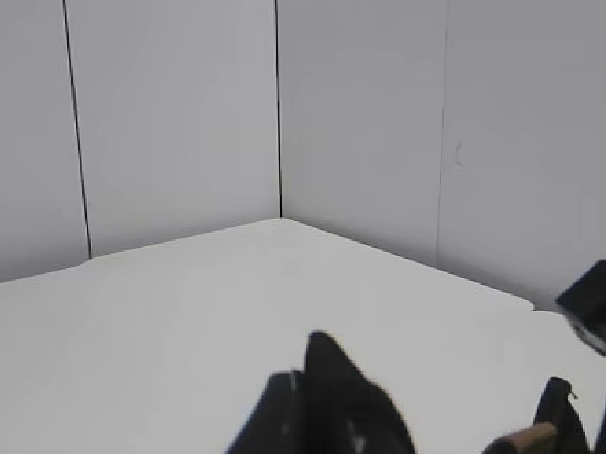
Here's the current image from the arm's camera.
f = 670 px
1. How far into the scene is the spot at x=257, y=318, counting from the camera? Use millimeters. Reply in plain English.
The spot at x=257, y=318 sits 778 mm from the camera.
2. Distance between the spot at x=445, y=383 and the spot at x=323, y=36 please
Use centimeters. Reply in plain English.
In the real scene, the spot at x=445, y=383 and the spot at x=323, y=36 are separated by 60.6 cm, point to point.
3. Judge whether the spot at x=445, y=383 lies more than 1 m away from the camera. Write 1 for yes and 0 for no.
0
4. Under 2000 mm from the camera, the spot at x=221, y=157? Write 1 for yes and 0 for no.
1
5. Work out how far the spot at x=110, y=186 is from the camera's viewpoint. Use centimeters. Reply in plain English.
Looking through the camera, the spot at x=110, y=186 is about 98.7 cm away.
